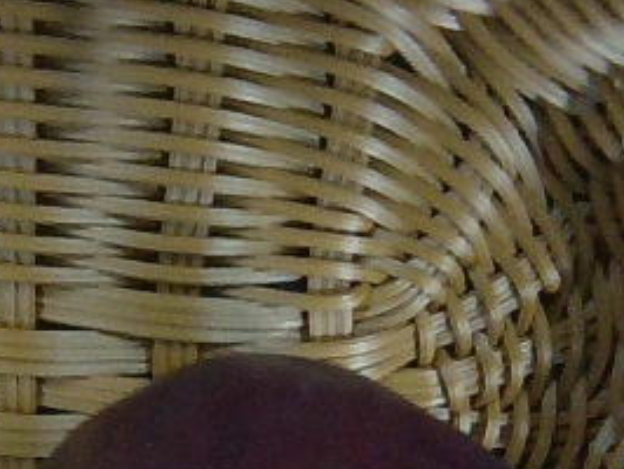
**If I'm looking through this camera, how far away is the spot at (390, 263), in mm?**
Approximately 209 mm.

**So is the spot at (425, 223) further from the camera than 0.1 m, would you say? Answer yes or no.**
Yes.

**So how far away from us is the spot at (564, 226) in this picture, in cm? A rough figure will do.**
Approximately 22 cm.

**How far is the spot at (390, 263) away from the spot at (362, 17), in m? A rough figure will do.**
Approximately 0.05 m.

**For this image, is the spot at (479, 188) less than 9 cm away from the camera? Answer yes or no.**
No.

